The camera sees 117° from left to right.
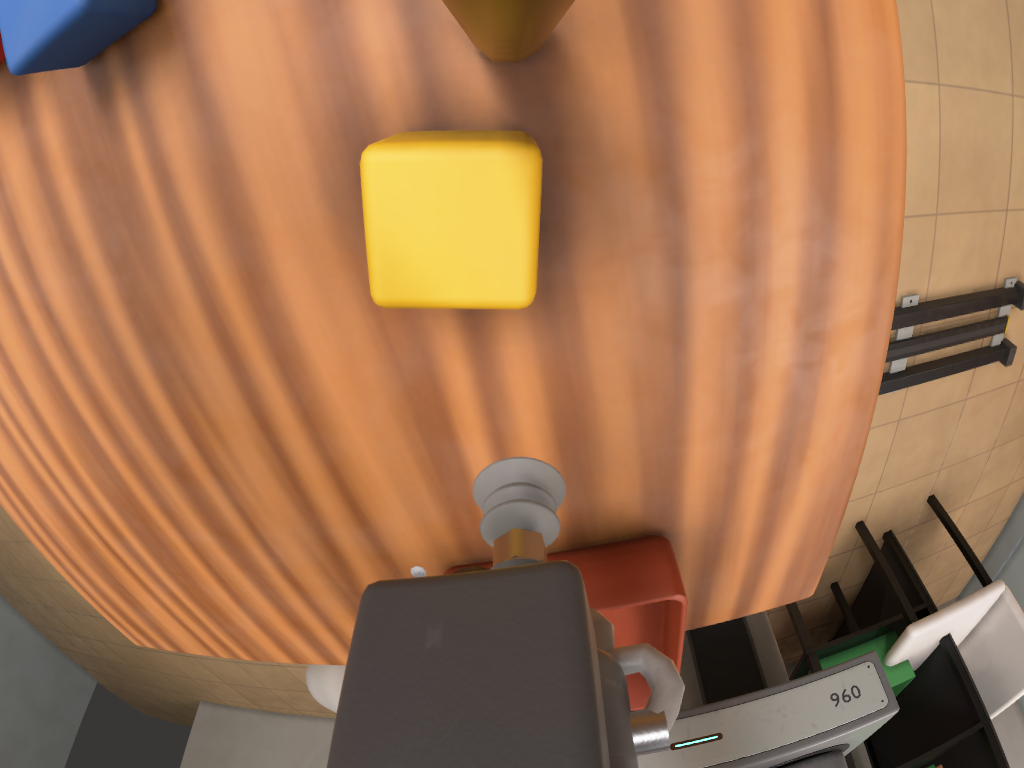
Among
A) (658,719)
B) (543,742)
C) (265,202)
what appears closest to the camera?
(543,742)

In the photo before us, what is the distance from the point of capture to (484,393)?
0.236m

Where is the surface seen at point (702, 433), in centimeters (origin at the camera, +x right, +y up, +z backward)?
(10.1, -2.6, -25.1)

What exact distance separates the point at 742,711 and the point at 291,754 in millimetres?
3014

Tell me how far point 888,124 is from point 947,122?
112.6cm

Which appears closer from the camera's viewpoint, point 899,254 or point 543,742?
point 543,742

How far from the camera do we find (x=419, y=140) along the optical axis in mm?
134

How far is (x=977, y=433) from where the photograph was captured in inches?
49.06

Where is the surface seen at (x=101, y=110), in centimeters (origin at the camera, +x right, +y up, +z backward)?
(-18.8, 12.5, -15.0)

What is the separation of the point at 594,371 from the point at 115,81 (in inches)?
10.42

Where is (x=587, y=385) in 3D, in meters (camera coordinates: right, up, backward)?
(0.036, -0.001, -0.234)

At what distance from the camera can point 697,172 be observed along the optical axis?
0.588 feet

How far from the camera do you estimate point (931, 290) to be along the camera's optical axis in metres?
0.968

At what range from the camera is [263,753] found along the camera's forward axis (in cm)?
219.8

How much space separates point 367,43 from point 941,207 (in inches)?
52.47

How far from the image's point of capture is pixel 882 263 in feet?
0.644

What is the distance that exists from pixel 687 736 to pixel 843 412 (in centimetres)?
35.7

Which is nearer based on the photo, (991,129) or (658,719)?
(658,719)

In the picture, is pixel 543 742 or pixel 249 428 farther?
pixel 249 428

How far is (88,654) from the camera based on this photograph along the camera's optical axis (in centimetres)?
239.7

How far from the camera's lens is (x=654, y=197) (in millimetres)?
186

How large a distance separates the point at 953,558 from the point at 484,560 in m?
2.718

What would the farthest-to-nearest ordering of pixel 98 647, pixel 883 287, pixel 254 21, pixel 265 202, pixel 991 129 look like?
pixel 98 647
pixel 991 129
pixel 883 287
pixel 265 202
pixel 254 21
